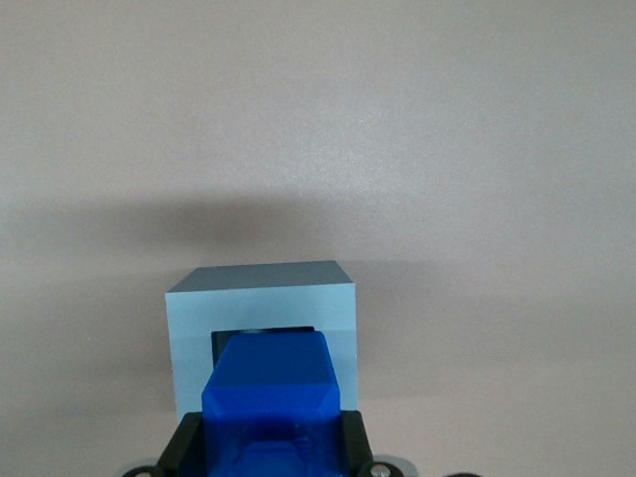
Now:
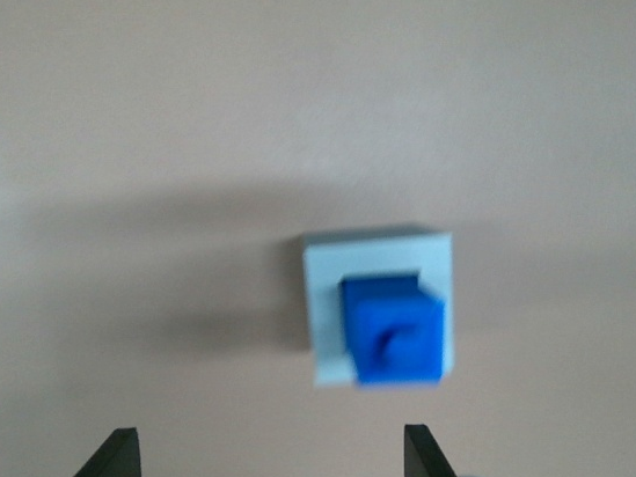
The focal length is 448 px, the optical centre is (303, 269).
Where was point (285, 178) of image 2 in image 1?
[177, 191]
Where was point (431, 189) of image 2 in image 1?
[360, 216]
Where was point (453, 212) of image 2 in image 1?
[386, 246]
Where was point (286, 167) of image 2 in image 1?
[179, 177]
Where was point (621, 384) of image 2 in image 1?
[581, 464]
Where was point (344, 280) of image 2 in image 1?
[216, 334]
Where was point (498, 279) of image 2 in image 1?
[438, 331]
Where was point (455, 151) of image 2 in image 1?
[392, 171]
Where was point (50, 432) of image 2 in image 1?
out of view
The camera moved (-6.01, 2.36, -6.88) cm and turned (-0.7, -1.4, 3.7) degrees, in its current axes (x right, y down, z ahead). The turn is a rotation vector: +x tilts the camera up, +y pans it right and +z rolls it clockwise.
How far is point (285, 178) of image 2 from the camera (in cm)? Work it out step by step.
Match in image 1: (177, 191)
Lens distortion: small
With the camera's turn undone = (177, 191) rotated by (0.7, 1.4, -3.7) degrees = (184, 194)
Shift in x = 184 - 285 = -101 px
Pixels from centre = 184 - 303 = -119 px
Depth = (focal length * move right - pixels from centre * move ahead) / shift = (448 * (-6.01) - (-119) * (-6.88)) / (-101) = (-2692.48 - 818.72) / (-101) = -3511.2 / (-101) = 34.8 cm
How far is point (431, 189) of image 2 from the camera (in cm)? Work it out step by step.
Match in image 1: (360, 216)
Lens distortion: small
With the camera's turn undone = (360, 216) rotated by (0.7, 1.4, -3.7) degrees = (368, 206)
Shift in x = 368 - 431 = -63 px
Pixels from centre = 368 - 303 = 65 px
Depth = (focal length * move right - pixels from centre * move ahead) / shift = (448 * (-6.01) - 65 * (-6.88)) / (-63) = (-2692.48 - (-447.2)) / (-63) = -2245.28 / (-63) = 35.6 cm
